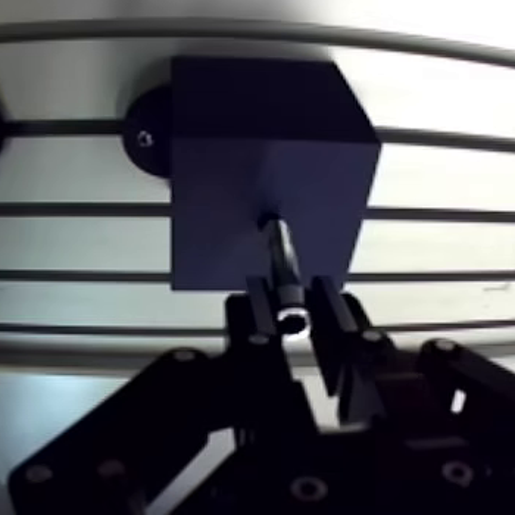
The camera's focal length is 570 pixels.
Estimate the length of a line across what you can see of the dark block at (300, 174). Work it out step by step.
True size ≈ 7.4 cm
Edge pixels: (171, 172), (374, 176)
Size in pixels = √((374 - 171)² + (176 - 172)²) = 203 px
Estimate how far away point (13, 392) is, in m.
0.392
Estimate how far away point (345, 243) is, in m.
0.219
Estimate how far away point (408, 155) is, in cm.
27.4
